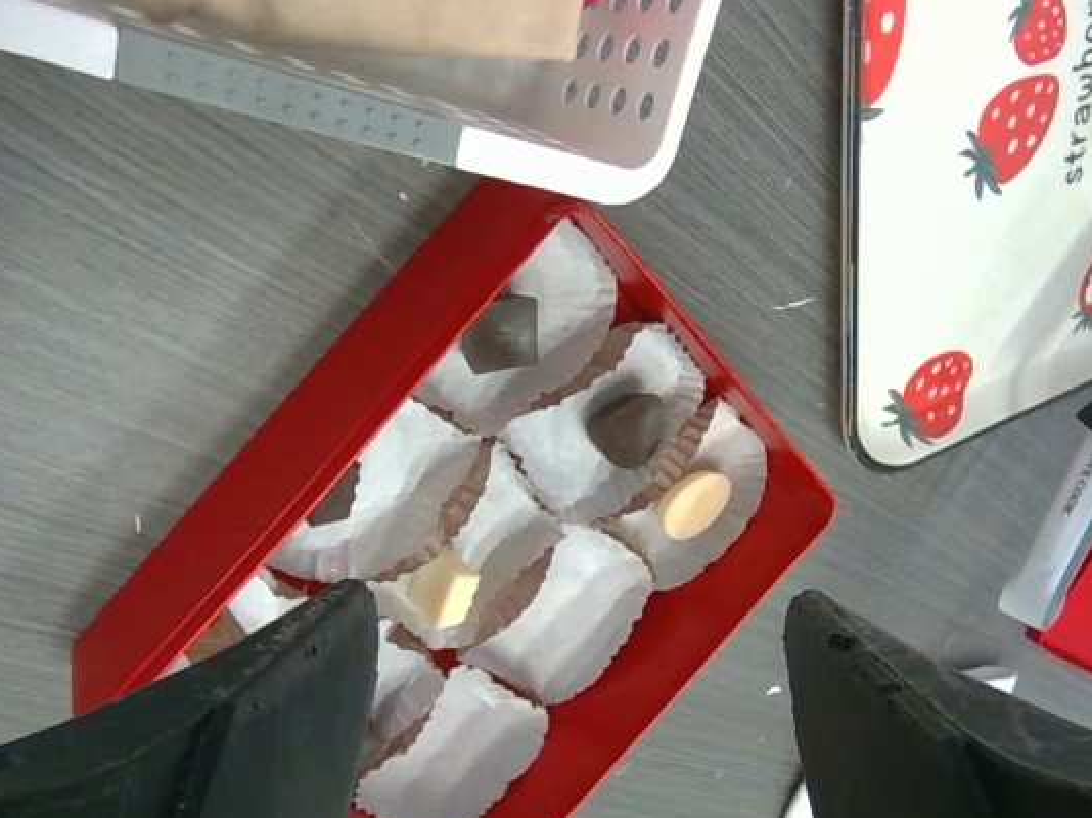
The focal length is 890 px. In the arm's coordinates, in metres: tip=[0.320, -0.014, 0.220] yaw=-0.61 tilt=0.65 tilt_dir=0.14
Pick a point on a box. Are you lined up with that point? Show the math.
Box: pixel (277, 479)
Spot straight below the gripper: (305, 321)
Error right in the image ~ -0.023 m
Error up in the image ~ -0.042 m
Image right, in the arm's axes = (cos(yaw), sin(yaw)) = (cos(-0.61), sin(-0.61)) = (0.820, -0.573)
Image up, in the arm's axes = (-sin(yaw), cos(yaw)) = (0.573, 0.820)
Move = error right * image right + error up * image up = -0.023 * (0.820, -0.573) + (-0.042) * (0.573, 0.820) = (-0.043, -0.021) m
Goal = tip + move = (0.320, -0.014) + (-0.043, -0.021) = (0.277, -0.035) m
Distance to move = sqrt((-0.043)**2 + (-0.021)**2) = 0.048 m
Lined up (within 0.02 m)? 0.048 >= 0.02, so no
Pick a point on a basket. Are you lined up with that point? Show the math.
Basket: pixel (530, 138)
Spot straight below the gripper: (305, 321)
Error right in the image ~ 0.053 m
Error up in the image ~ 0.062 m
Image right, in the arm's axes = (cos(yaw), sin(yaw)) = (cos(-0.61), sin(-0.61)) = (0.820, -0.573)
Image up, in the arm's axes = (-sin(yaw), cos(yaw)) = (0.573, 0.820)
Move = error right * image right + error up * image up = 0.053 * (0.820, -0.573) + 0.062 * (0.573, 0.820) = (0.079, 0.020) m
Goal = tip + move = (0.320, -0.014) + (0.079, 0.020) = (0.399, 0.006) m
Distance to move = sqrt(0.079**2 + 0.020**2) = 0.081 m
Lined up (within 0.02 m)? 0.081 >= 0.02, so no
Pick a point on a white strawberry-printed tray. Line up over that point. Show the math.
White strawberry-printed tray: pixel (1005, 217)
Spot straight below the gripper: (305, 321)
Error right in the image ~ 0.348 m
Error up in the image ~ 0.012 m
Image right, in the arm's axes = (cos(yaw), sin(yaw)) = (cos(-0.61), sin(-0.61)) = (0.820, -0.573)
Image up, in the arm's axes = (-sin(yaw), cos(yaw)) = (0.573, 0.820)
Move = error right * image right + error up * image up = 0.348 * (0.820, -0.573) + 0.012 * (0.573, 0.820) = (0.292, -0.190) m
Goal = tip + move = (0.320, -0.014) + (0.292, -0.190) = (0.612, -0.204) m
Distance to move = sqrt(0.292**2 + (-0.190)**2) = 0.348 m
Lined up already (within 0.02 m)? 0.348 >= 0.02, so no
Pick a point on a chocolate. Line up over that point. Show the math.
Chocolate: pixel (626, 424)
Spot straight below the gripper: (305, 321)
Error right in the image ~ 0.120 m
Error up in the image ~ -0.054 m
Image right, in the arm's axes = (cos(yaw), sin(yaw)) = (cos(-0.61), sin(-0.61)) = (0.820, -0.573)
Image up, in the arm's axes = (-sin(yaw), cos(yaw)) = (0.573, 0.820)
Move = error right * image right + error up * image up = 0.120 * (0.820, -0.573) + (-0.054) * (0.573, 0.820) = (0.067, -0.113) m
Goal = tip + move = (0.320, -0.014) + (0.067, -0.113) = (0.387, -0.127) m
Distance to move = sqrt(0.067**2 + (-0.113)**2) = 0.131 m
Lined up already (within 0.02 m)? 0.131 >= 0.02, so no
